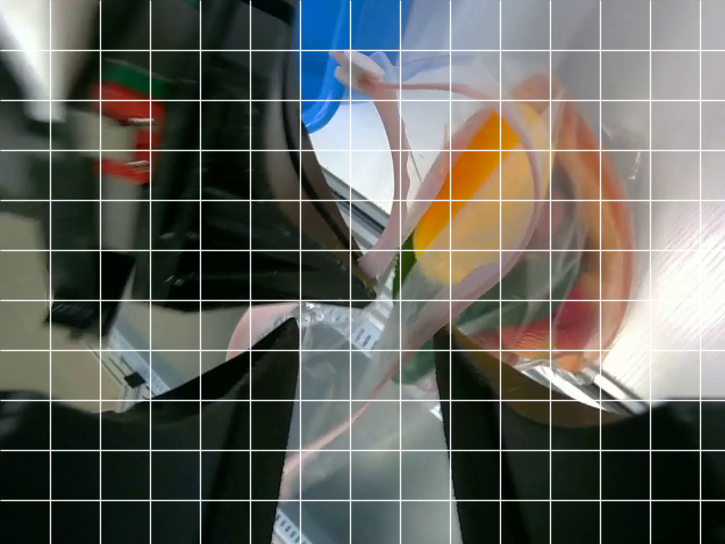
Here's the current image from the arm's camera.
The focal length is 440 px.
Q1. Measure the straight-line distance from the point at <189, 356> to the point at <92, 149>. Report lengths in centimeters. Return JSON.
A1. {"result_cm": 68.8}

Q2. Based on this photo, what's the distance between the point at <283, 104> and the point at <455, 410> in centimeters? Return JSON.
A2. {"result_cm": 9.3}

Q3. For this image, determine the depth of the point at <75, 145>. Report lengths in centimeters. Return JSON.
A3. {"result_cm": 8.9}

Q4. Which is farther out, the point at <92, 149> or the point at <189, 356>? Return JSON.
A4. {"result": "point at <189, 356>"}

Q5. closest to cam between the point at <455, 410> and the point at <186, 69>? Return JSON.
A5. {"result": "point at <186, 69>"}

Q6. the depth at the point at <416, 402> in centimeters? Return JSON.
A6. {"result_cm": 50.0}

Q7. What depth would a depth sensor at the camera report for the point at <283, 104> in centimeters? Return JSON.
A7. {"result_cm": 11.9}

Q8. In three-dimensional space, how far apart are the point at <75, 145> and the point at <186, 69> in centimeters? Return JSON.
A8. {"result_cm": 2.9}

